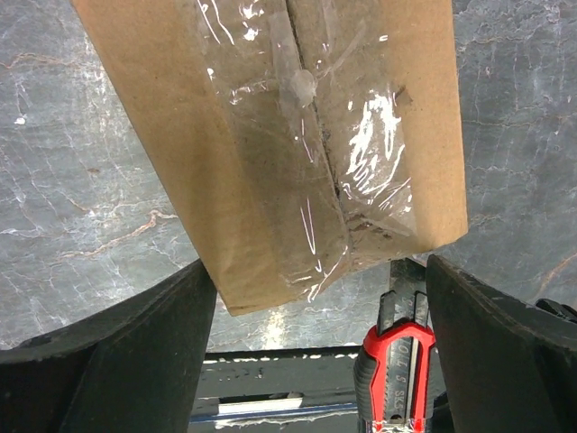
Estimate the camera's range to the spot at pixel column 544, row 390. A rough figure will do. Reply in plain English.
The distance from the camera to the spot at pixel column 544, row 390 is 7cm.

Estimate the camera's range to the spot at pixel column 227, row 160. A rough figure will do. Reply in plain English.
The distance from the camera to the spot at pixel column 227, row 160 is 11cm.

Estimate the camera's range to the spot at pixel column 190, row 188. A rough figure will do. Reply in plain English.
The distance from the camera to the spot at pixel column 190, row 188 is 11cm.

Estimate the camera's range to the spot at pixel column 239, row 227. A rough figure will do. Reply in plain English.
The distance from the camera to the spot at pixel column 239, row 227 is 12cm.

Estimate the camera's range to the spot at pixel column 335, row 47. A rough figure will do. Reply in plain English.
The distance from the camera to the spot at pixel column 335, row 47 is 10cm.

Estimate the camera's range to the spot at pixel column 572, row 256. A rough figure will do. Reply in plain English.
The distance from the camera to the spot at pixel column 572, row 256 is 32cm.

